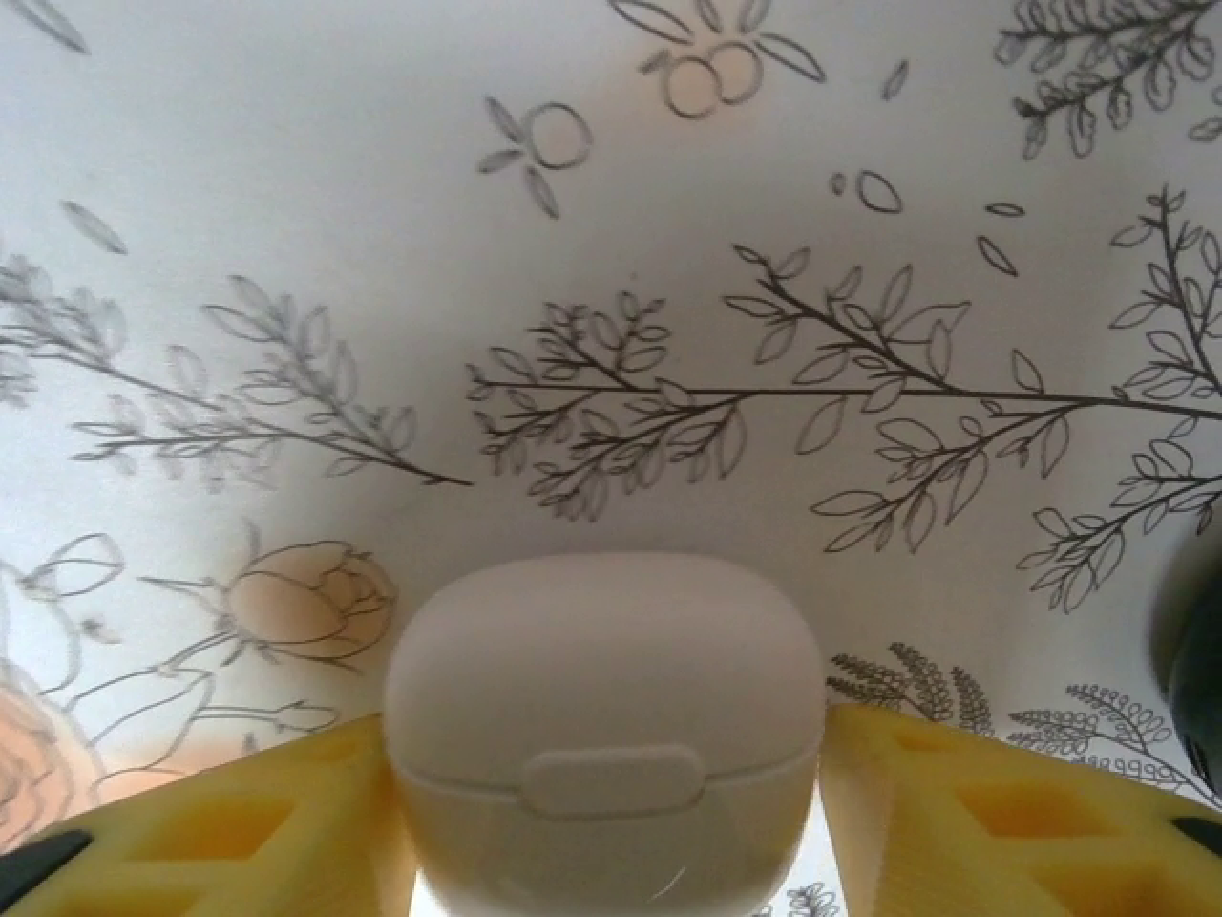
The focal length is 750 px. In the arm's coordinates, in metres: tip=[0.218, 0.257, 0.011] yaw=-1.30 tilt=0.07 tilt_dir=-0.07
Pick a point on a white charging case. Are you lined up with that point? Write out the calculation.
White charging case: at (604, 736)
Going straight down, the gripper lands at: (626, 742)
Offset right in the picture ~ -0.003 m
Offset up in the picture ~ 0.016 m
Picture right, in the arm's axes = (cos(yaw), sin(yaw)) = (cos(-1.30), sin(-1.30)) = (0.267, -0.964)
Picture up, in the arm's axes = (-sin(yaw), cos(yaw)) = (0.964, 0.267)
Move = offset right * picture right + offset up * picture up = -0.003 * (0.267, -0.964) + 0.016 * (0.964, 0.267) = (0.015, 0.007) m
Goal = tip + move = (0.218, 0.257) + (0.015, 0.007) = (0.233, 0.264) m
Distance to move = sqrt(0.015**2 + 0.007**2) = 0.017 m
Lined up (within 0.02 m)? 0.017 < 0.02, so yes
